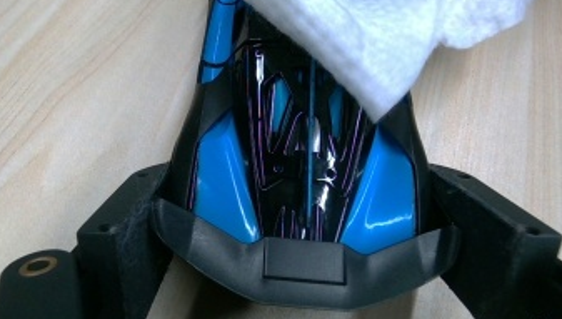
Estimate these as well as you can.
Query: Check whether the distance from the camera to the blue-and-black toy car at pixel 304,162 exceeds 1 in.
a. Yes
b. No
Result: a
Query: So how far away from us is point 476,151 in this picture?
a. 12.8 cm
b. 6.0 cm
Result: a
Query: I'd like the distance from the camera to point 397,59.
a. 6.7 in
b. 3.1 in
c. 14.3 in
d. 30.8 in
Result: b
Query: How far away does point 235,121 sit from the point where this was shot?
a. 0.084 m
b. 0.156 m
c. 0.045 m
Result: a
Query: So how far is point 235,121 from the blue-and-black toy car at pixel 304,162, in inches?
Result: 0.8 in
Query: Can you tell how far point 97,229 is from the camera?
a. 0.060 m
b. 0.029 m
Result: a
